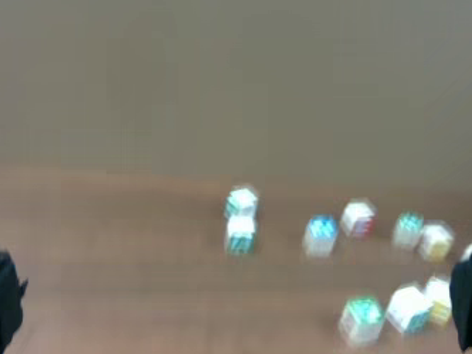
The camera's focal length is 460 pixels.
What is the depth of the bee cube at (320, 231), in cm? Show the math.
True span ≈ 5.0 cm
Opposite edges: (320, 215), (320, 255)
Span in pixels = 255 − 215 = 40 px
Depth = focal length × true span ÷ span in pixels = 460 × 5.0 ÷ 40 = 57.5 cm
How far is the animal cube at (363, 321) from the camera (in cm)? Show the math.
True span ≈ 4.6 cm
Opposite edges: (339, 321), (383, 321)
Span in pixels = 383 − 339 = 44 px
Depth = focal length × true span ÷ span in pixels = 460 × 4.6 ÷ 44 = 48.1 cm
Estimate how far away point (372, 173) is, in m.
0.757
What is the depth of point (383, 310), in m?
0.511
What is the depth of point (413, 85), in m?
0.701
